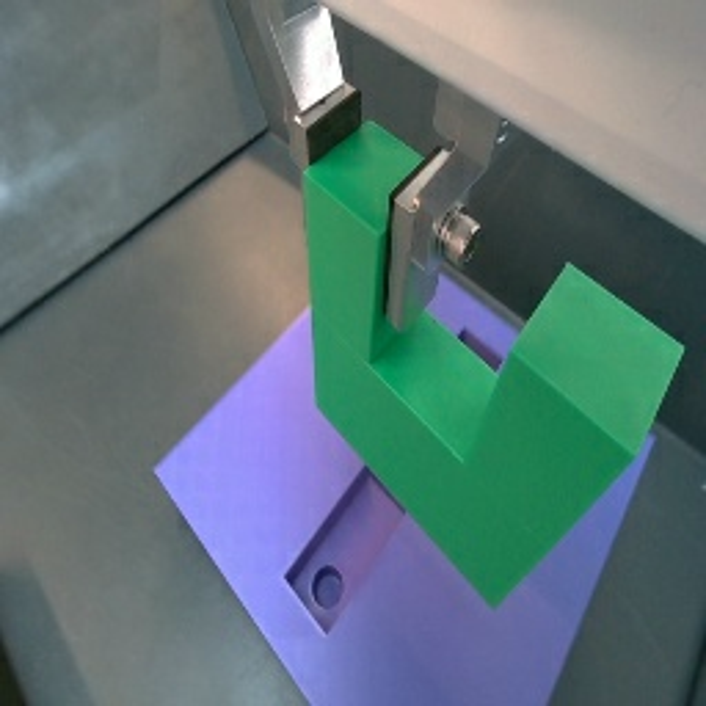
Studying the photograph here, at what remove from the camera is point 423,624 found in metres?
0.231

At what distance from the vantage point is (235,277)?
16.69 inches

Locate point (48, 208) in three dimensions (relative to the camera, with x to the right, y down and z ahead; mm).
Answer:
(-289, -105, 414)

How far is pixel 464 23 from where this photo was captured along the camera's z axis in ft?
0.237

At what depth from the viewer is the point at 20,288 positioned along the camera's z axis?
1.313ft

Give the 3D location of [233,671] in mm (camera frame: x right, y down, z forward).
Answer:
(-71, 151, 269)

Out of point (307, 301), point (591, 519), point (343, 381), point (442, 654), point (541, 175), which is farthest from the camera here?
point (307, 301)

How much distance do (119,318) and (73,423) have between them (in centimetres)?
8.5

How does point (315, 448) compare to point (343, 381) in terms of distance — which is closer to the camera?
point (343, 381)

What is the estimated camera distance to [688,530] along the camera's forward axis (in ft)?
0.997

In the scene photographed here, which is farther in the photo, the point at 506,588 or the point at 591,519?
the point at 591,519

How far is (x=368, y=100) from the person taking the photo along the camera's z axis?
1.410ft

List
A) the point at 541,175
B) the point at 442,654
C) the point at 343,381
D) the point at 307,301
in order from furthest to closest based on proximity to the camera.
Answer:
1. the point at 307,301
2. the point at 541,175
3. the point at 442,654
4. the point at 343,381

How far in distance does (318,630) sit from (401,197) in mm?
187

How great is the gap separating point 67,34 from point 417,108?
355mm

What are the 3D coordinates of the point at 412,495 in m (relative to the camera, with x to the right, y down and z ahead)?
(0.028, 0.044, 0.177)

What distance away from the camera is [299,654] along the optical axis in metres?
0.224

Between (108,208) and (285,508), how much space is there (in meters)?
0.330

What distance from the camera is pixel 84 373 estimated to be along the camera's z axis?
374 millimetres

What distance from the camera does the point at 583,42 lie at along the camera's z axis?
0.201ft

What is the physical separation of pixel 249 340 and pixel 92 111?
25.3 centimetres

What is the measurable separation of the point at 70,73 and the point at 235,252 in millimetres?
213

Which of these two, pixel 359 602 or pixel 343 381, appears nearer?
pixel 343 381
